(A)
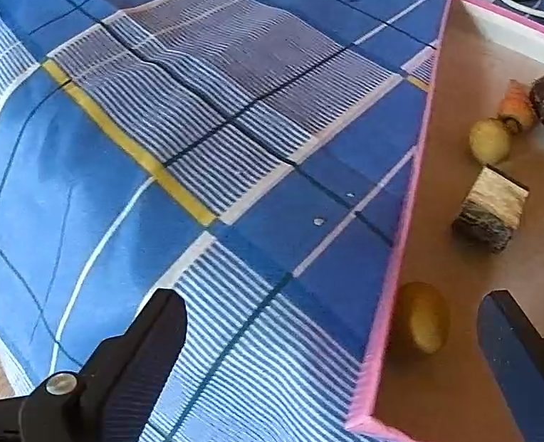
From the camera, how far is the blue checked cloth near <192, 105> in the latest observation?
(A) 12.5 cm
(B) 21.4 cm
B
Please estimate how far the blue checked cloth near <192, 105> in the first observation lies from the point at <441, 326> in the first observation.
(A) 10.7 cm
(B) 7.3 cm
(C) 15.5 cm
C
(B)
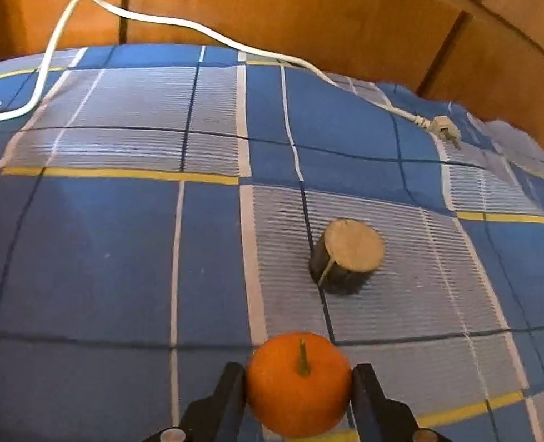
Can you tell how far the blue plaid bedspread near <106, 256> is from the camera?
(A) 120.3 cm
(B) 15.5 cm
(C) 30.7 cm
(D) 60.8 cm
B
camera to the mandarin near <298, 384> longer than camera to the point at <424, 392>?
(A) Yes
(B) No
B
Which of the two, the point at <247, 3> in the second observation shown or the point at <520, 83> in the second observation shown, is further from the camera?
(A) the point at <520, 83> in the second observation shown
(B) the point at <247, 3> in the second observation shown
A
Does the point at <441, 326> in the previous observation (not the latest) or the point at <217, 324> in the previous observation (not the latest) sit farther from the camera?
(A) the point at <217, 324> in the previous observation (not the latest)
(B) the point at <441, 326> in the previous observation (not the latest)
A
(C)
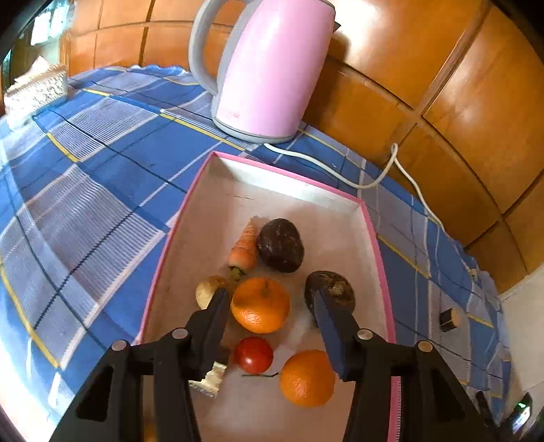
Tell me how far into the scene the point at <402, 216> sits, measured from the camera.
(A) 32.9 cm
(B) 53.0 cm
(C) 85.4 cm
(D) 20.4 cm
A
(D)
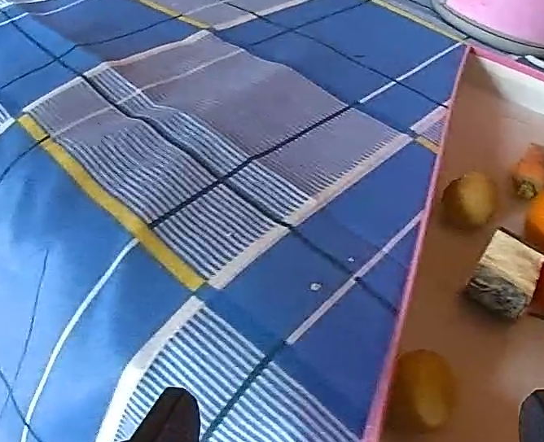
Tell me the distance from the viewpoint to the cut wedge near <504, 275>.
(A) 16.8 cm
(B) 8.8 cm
A
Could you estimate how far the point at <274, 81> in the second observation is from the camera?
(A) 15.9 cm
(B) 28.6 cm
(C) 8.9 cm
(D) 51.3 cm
B
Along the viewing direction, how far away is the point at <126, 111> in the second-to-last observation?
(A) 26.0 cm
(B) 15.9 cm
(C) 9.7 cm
A
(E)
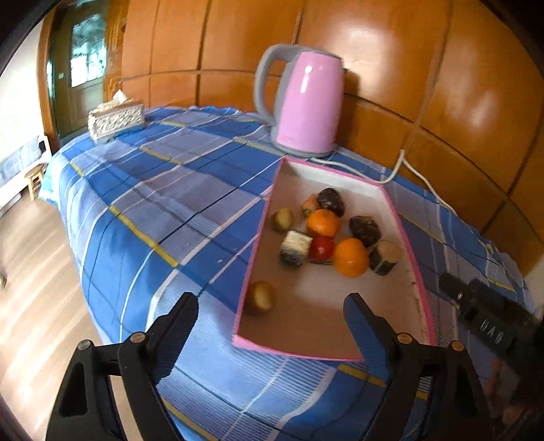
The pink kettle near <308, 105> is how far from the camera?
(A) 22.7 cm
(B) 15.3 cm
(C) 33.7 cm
C
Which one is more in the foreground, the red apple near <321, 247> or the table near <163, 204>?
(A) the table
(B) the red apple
B
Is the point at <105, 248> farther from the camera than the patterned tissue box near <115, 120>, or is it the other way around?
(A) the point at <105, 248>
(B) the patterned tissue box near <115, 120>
B
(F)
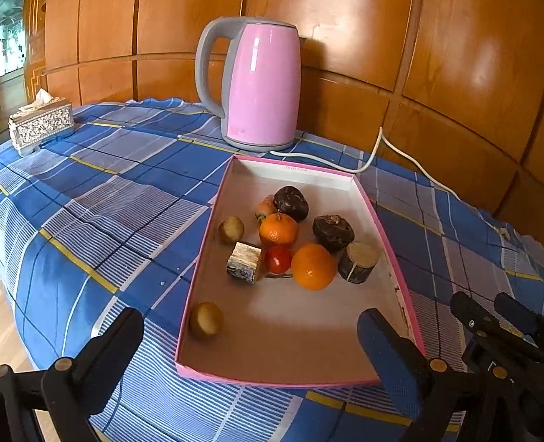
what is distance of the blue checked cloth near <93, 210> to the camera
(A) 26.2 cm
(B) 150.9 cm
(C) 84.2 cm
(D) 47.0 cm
A
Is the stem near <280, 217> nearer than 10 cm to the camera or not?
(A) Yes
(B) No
B
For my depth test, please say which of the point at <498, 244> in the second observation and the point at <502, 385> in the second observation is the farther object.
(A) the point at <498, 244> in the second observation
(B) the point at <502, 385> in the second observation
A
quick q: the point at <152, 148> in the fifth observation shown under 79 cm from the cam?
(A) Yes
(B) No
A
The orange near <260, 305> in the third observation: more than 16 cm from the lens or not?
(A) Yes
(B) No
B
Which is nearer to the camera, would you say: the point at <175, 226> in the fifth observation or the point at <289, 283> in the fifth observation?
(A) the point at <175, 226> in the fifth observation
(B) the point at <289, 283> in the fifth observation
B
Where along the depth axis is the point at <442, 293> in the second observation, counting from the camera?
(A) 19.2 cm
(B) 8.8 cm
A
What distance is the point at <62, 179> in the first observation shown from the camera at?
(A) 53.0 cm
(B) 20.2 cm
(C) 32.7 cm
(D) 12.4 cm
B
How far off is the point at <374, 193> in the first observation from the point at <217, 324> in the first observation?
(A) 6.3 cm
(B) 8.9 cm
B
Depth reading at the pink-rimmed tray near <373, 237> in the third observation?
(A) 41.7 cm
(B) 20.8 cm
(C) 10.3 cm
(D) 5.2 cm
B
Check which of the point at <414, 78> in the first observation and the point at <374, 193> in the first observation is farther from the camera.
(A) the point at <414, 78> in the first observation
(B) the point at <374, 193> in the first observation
A
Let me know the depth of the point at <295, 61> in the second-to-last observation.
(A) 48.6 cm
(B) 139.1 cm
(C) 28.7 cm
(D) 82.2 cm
C
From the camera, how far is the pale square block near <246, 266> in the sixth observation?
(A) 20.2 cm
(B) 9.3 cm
A
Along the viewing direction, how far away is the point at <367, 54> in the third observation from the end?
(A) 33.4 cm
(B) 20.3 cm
A
